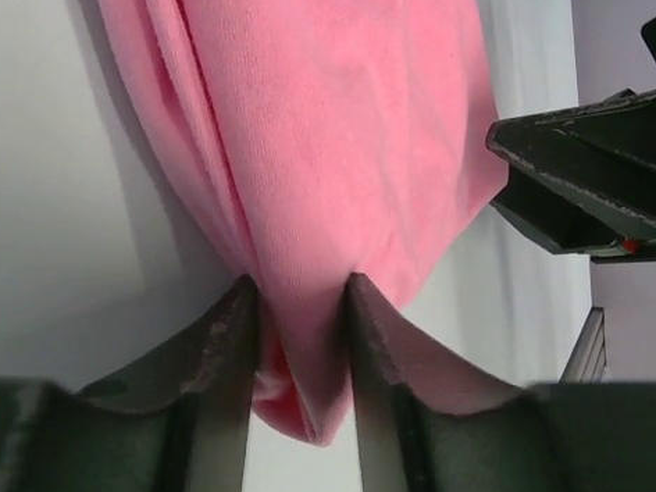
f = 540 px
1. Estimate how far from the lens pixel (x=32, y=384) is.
35mm.
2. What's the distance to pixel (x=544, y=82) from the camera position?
463mm.
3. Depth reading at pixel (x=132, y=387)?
75mm.
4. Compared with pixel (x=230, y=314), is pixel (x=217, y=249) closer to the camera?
No.
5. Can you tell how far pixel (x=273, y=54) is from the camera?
126mm.
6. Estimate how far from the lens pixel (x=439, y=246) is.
229mm.
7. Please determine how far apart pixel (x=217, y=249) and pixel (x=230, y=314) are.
35mm.
